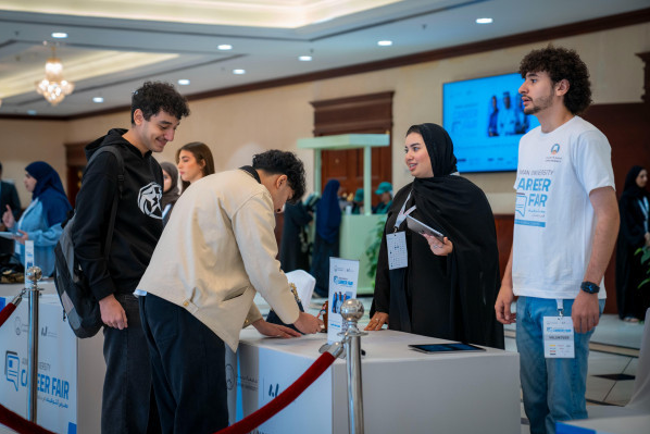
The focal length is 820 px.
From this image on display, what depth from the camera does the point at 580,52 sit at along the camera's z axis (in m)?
9.08

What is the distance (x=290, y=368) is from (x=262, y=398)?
0.76 feet

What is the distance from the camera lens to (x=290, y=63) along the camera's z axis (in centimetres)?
1211

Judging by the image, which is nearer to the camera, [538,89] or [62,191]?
[538,89]

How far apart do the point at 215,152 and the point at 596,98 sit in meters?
8.14

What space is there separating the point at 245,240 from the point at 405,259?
2.99 ft

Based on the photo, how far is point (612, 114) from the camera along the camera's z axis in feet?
27.8

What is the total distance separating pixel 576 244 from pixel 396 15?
645 centimetres

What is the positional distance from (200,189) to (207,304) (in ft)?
1.19

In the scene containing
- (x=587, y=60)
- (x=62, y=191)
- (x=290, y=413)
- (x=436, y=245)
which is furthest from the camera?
(x=587, y=60)

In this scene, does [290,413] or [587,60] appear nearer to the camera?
[290,413]

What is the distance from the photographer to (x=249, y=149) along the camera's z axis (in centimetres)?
1456

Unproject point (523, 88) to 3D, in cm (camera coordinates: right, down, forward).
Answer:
(67, -43, 275)

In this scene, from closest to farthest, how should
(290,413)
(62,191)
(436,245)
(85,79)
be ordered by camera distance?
(290,413) → (436,245) → (62,191) → (85,79)

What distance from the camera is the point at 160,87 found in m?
3.10

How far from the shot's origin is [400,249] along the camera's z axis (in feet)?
10.6

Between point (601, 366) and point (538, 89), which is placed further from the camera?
point (601, 366)

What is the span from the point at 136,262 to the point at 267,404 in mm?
875

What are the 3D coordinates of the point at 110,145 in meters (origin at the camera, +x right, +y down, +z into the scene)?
(-0.80, -0.27, 3.05)

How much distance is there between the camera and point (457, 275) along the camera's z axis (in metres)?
3.16

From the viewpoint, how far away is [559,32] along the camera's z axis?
928 centimetres

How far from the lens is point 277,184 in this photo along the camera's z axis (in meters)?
2.73

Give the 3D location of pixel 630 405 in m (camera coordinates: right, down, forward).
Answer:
(1.01, 0.62, 2.70)
